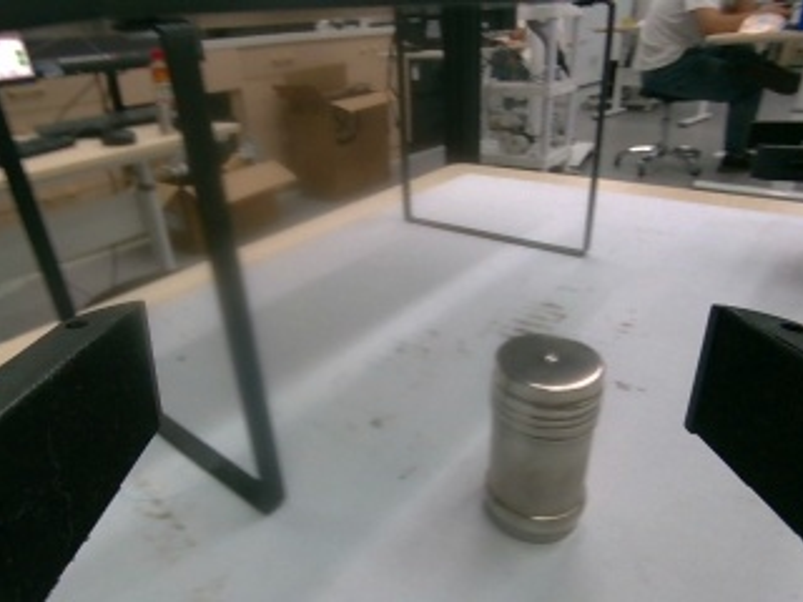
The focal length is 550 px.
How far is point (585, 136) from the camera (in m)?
3.71
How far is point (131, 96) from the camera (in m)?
2.39
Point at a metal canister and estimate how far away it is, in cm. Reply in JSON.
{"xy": [548, 367], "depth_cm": 19.9}
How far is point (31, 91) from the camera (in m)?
2.15
